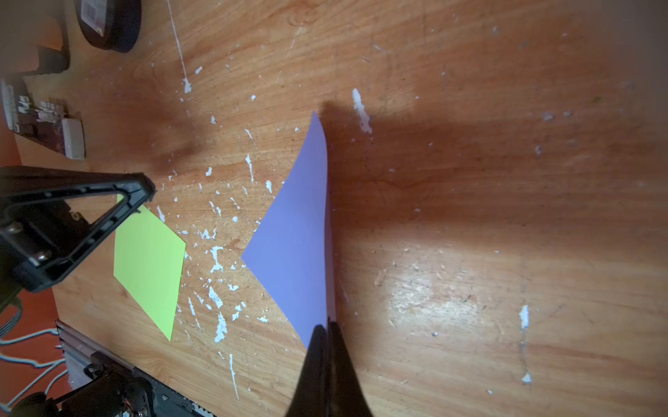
(1) Distance of the surface at (x=554, y=79) from the lens? Use cm. Round it. Return JSON.
Solution: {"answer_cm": 11}
(2) Please report the distance between the lens and the surface at (x=457, y=279). Use cm. Round it. Return JSON.
Solution: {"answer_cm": 14}
(3) I need the actual distance from the surface at (x=507, y=152) to the surface at (x=193, y=117), not the on-screen one. Use cm. Round it. Return JSON.
Solution: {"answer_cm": 25}
(4) Which lies at the greater depth: the surface at (x=329, y=85) or the surface at (x=507, y=152)? Return JSON.
Solution: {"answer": "surface at (x=329, y=85)"}
(5) From the camera's viewpoint, is the surface at (x=193, y=117) closer in than the surface at (x=487, y=196)? Return JSON.
Solution: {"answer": false}
(6) In this picture, how far from the camera is the surface at (x=589, y=50)? Use cm. Round it. Return JSON.
Solution: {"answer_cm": 10}
(7) Please estimate how far the surface at (x=457, y=279) lies from the surface at (x=554, y=79). Use cm. Round it. Return JSON.
Solution: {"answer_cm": 10}
